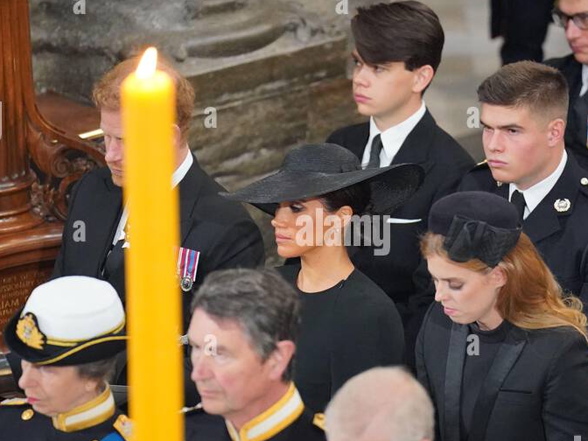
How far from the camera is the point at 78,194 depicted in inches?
345

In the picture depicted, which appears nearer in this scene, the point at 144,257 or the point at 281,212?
the point at 144,257

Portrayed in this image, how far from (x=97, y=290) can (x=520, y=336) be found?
928 mm

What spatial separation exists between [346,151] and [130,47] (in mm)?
4025

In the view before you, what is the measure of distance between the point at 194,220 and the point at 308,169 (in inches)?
22.1

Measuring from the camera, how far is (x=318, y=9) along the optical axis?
13711mm

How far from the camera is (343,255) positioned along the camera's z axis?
24.8 feet

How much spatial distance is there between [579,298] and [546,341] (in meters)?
1.25

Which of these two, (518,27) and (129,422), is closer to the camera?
(129,422)

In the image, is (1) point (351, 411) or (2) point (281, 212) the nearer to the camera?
(1) point (351, 411)

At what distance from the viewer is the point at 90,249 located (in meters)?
8.56

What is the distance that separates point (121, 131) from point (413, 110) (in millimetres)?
1234

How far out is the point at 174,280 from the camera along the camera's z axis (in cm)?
271

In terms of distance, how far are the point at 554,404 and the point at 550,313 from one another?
0.76ft

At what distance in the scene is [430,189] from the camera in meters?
8.92

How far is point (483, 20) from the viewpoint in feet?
56.3

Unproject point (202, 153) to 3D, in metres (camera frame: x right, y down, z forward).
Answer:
(-0.33, -0.24, 12.03)

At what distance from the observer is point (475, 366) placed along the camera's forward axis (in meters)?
7.16

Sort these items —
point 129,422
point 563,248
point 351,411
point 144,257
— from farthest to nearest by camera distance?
point 563,248 > point 129,422 > point 351,411 > point 144,257

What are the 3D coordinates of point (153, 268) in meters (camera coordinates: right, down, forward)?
(-0.10, 0.04, 2.48)

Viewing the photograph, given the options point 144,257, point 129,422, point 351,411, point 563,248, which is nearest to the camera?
point 144,257

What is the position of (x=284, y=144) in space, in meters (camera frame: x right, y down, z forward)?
(-0.04, -0.29, 12.73)

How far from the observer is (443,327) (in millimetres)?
7329
